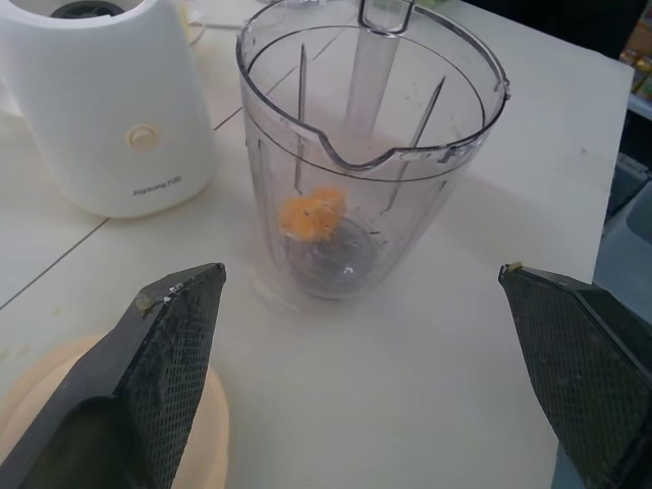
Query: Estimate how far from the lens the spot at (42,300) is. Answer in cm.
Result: Approx. 27.8 centimeters.
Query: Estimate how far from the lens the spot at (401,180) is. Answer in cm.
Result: Approx. 16.0 centimeters.
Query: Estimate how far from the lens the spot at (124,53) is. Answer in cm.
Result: Approx. 23.3 centimeters.
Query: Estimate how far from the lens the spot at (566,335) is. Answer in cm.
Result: Approx. 7.4 centimeters.
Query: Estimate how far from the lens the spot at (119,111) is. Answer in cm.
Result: Approx. 25.2 centimeters.
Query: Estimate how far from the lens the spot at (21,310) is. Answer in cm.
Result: Approx. 27.2 centimeters.
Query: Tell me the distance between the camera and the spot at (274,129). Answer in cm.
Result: Approx. 15.6 centimeters.
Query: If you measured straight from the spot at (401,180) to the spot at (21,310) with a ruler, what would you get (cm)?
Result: Approx. 27.2 centimeters.
